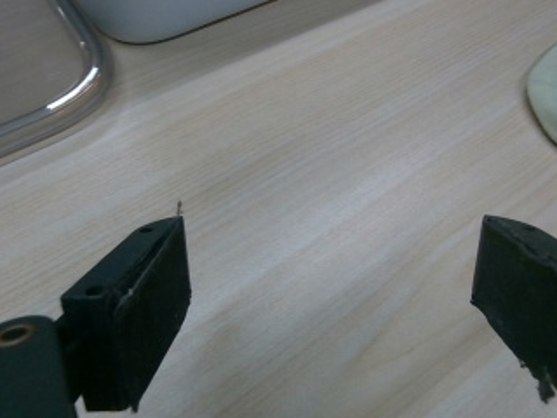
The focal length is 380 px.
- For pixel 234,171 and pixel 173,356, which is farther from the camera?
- pixel 234,171
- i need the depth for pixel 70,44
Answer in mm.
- 190 mm
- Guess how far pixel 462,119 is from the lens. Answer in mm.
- 168 mm
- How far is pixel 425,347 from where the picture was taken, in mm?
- 120 mm
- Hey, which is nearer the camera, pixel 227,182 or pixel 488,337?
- pixel 488,337
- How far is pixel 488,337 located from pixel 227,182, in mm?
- 109 mm
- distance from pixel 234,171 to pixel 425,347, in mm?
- 95 mm
